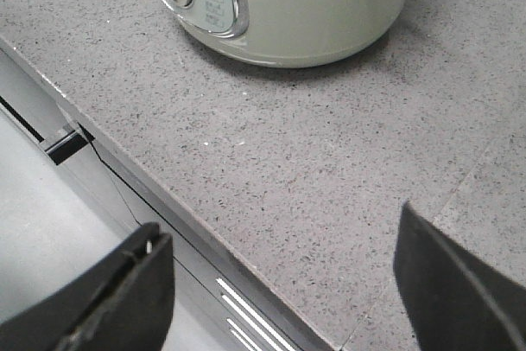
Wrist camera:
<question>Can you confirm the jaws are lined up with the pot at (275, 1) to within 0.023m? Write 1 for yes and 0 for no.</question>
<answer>0</answer>
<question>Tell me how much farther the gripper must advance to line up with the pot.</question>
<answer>0.238m.</answer>
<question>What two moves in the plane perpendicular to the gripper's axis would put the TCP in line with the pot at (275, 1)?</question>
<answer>Left 0.004m; up 0.051m.</answer>
